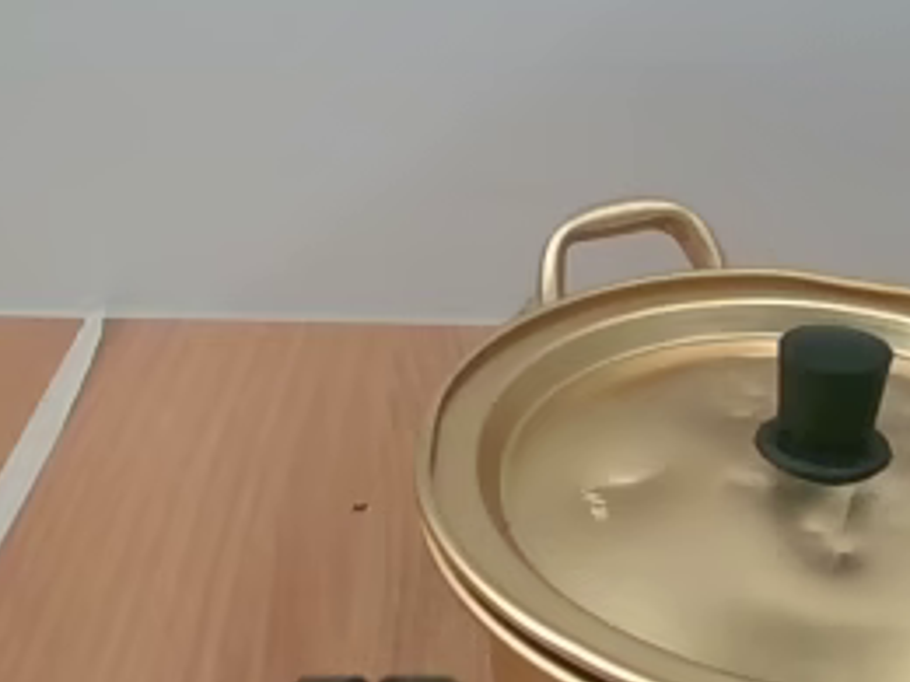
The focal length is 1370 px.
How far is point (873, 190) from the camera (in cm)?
46.8
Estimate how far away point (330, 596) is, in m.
0.361
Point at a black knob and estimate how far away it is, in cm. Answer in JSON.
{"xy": [831, 407], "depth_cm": 27.0}
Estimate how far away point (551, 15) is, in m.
0.437
